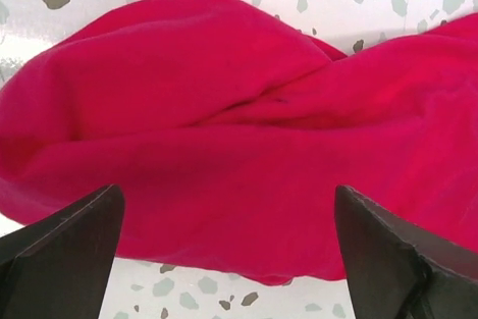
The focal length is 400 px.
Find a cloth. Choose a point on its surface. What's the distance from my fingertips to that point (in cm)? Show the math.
Where the fingertips would meet: at (227, 193), depth ≈ 14.8 cm
Cloth: at (227, 119), depth ≈ 22.6 cm
Ahead = object depth − fingertip depth = 22.6 − 14.8 = 7.8 cm
Right of the fingertips ≈ -0.4 cm
Down from the fingertips ≈ -2.9 cm
Distance = √(ahead² + right² + down²) = √(7.8² + (-0.4)² + (-2.9)²) = 8.3 cm
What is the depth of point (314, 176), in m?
0.247
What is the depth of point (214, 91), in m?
0.223
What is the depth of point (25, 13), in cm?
23.8
